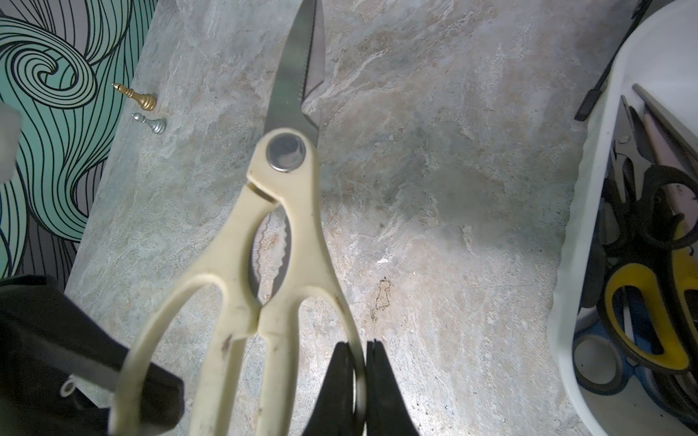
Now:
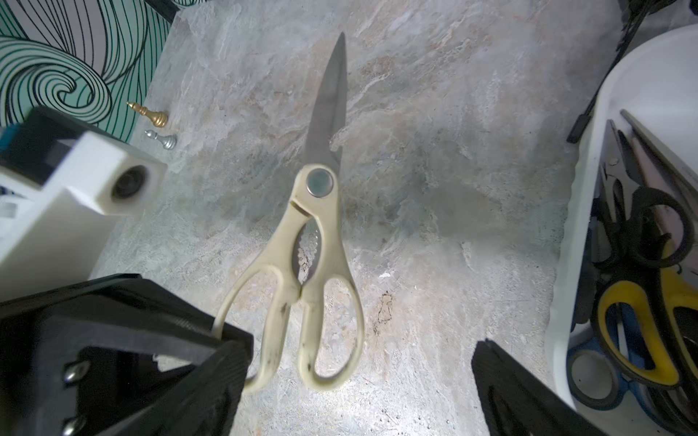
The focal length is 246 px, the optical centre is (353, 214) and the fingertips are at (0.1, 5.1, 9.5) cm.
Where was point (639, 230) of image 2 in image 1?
[650, 210]
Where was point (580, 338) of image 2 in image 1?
[584, 322]
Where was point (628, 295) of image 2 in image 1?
[636, 278]
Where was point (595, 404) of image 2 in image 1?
[598, 389]
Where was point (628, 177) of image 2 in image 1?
[639, 155]
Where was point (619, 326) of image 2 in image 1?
[625, 309]
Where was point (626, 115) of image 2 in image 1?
[639, 90]
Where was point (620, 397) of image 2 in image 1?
[624, 382]
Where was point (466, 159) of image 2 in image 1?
[468, 140]
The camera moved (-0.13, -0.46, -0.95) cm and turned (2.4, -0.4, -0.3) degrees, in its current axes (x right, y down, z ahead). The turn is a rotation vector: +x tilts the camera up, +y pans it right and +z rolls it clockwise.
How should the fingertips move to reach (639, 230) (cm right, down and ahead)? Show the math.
In image 1: (650, 210)
Lens distortion: small
Without the rotation = (650, 210) rotated by (-2.4, 0.4, 0.3) degrees = (654, 222)
Shift in x = 654 - 639 = 15 px
Pixels from centre = 654 - 353 = 301 px
Depth = (focal length * move right - pixels from centre * move ahead) / shift = (246 * (-0.13) - 301 * (-0.95)) / 15 = (-31.98 - (-285.95)) / 15 = 253.97 / 15 = 16.9 cm
Right of the camera = (x - centre x) * depth / focal length = (639 - 353) * 16.9 / 246 = 19.6 cm
Down from the camera = (y - centre y) * depth / focal length = (230 - 214) * 16.9 / 246 = 1.1 cm
From the fingertips = (right, down, depth) - fingertips = (19.6, 1.1, 16.9) - (0.1, 5.1, 9.5) = (19.5, -4.0, 7.4) cm
Between the fingers? no
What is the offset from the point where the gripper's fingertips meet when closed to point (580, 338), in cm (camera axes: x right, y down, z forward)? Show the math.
In image 1: (584, 322)
Lens distortion: small, but non-square pixels can throw off triangulation
Depth by eye: about 17.5 cm
Right of the camera: about 16.1 cm
Down from the camera: about 8.3 cm
From the fingertips = (right, down, depth) - fingertips = (16.1, 8.3, 17.5) - (0.1, 5.1, 9.5) = (16.0, 3.2, 8.0) cm
Between the fingers? no
